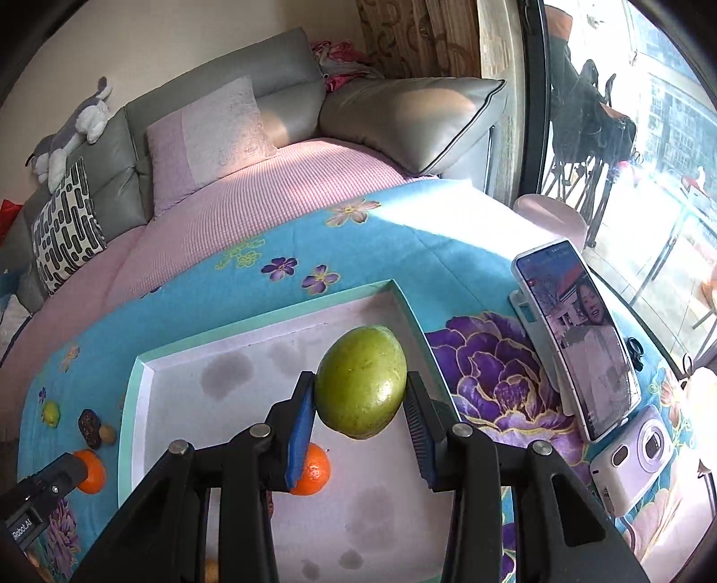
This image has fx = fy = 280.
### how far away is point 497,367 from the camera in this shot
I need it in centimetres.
Roughly 19.4 cm from the viewpoint.

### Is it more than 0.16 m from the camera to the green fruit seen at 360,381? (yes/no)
no

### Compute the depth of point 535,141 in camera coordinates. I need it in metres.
Close to 0.651 m.

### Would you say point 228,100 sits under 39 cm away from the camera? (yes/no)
no

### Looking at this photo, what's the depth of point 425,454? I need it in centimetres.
I'd estimate 7.7 cm.

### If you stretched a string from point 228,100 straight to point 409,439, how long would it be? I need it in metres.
My estimate is 0.935 m.

